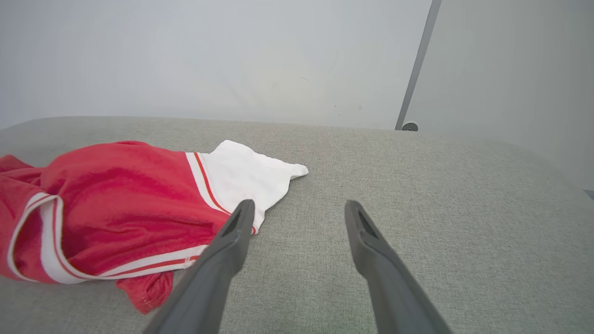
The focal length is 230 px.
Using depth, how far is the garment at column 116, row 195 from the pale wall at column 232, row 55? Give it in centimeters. ~44.8 cm
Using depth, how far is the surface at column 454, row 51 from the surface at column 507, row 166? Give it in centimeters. ~33.1 cm
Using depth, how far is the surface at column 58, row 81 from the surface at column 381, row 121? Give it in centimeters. ~89.1 cm
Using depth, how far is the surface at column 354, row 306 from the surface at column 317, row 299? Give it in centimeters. ~2.9 cm
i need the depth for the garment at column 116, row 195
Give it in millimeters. ~197 mm
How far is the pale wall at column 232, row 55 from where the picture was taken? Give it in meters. ~0.540 m
